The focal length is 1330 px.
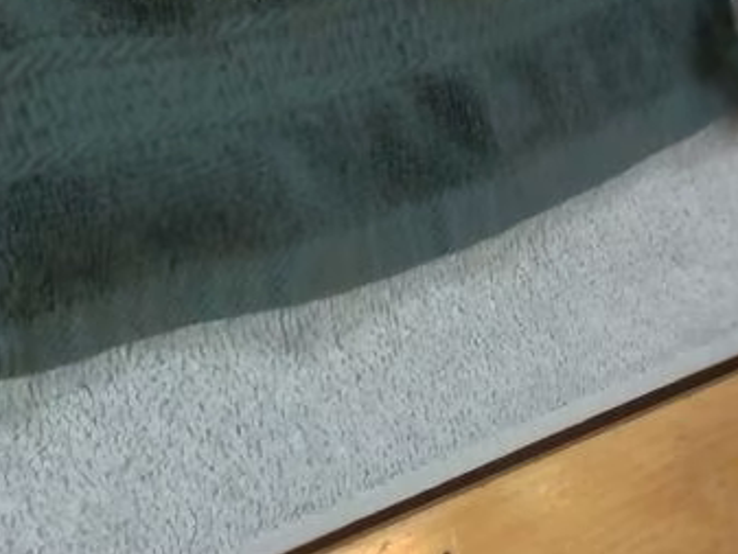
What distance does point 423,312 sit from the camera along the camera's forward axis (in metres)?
0.349

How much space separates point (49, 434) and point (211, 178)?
6.9cm

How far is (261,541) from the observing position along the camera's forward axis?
313 millimetres

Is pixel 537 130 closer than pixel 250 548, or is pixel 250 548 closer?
pixel 250 548

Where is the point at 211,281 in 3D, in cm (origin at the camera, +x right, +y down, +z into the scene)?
(-3.6, 0.1, 30.3)

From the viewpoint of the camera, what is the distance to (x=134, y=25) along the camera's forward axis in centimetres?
29.0

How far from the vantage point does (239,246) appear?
307 millimetres

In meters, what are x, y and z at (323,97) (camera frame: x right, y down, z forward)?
(-0.011, -0.043, 0.325)

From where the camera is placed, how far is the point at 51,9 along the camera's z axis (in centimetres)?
27.6

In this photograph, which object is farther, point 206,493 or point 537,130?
point 537,130

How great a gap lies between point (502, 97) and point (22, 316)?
154 millimetres

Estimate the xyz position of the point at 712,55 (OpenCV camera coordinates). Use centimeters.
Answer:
(10.5, -6.7, 42.7)

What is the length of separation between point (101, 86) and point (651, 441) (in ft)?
0.696

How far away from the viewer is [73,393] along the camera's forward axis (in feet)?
0.919

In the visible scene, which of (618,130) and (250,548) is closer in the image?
(250,548)

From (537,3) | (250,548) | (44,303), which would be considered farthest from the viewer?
(537,3)

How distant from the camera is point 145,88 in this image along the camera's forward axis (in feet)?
0.955

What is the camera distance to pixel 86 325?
281 millimetres

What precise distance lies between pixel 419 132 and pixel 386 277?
0.038 m

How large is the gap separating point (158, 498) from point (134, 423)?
1.8cm

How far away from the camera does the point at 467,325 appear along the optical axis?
0.360 meters

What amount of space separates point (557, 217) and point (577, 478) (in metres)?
0.076

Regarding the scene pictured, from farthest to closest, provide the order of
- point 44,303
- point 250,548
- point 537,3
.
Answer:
1. point 537,3
2. point 250,548
3. point 44,303
